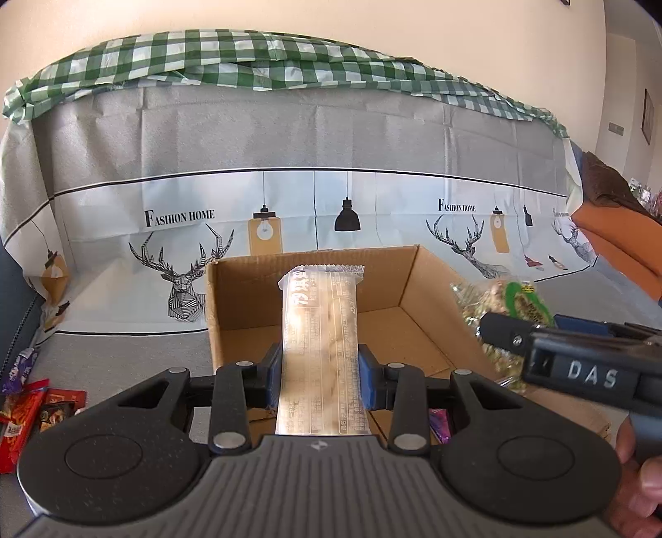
Q: Can you estimate how far the spot at pixel <257, 285> is from the long pale wafer bar near <319, 331> in m? No need to be exact.
A: 0.22
Q: From this vantage point, how far off is the long pale wafer bar near <319, 331> in m? No need to be exact.
A: 0.14
Q: Taking depth into account, what's the distance between the spot at pixel <60, 334> and the spot at pixel <272, 311> in m? No need to be exact.
A: 0.32
Q: Let me check the distance from the spot at pixel <247, 298> to the spot at pixel <152, 344>. Use m. No need to be exact.
A: 0.15
Q: Work out how much farther the spot at pixel <563, 188> lies from the camera than the spot at pixel <152, 344> does. Use m. No need to be exact.
A: 0.53
Q: From this vantage point, how far off is the spot at pixel <305, 198> in m? No need to be exact.
A: 0.56
